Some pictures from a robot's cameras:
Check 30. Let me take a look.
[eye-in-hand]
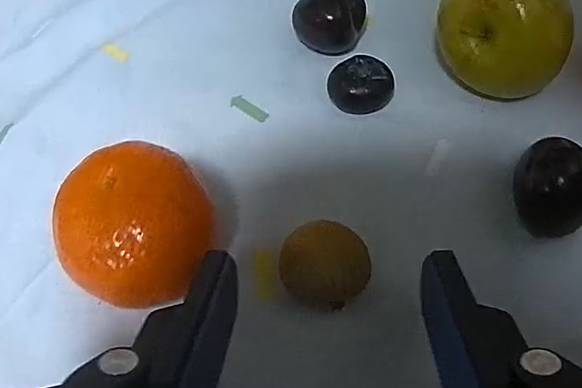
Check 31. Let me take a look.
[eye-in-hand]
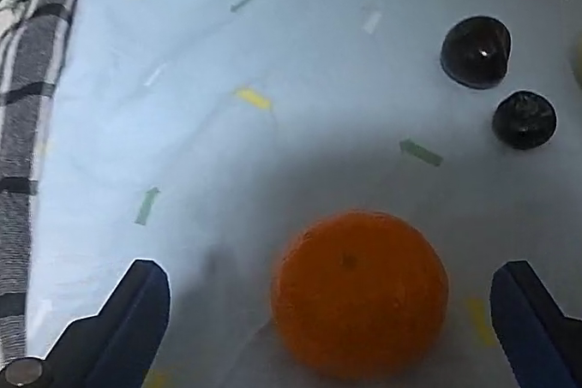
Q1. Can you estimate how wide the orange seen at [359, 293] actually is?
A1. 4.3 centimetres.

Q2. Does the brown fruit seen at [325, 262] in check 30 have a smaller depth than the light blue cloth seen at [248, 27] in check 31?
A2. Yes.

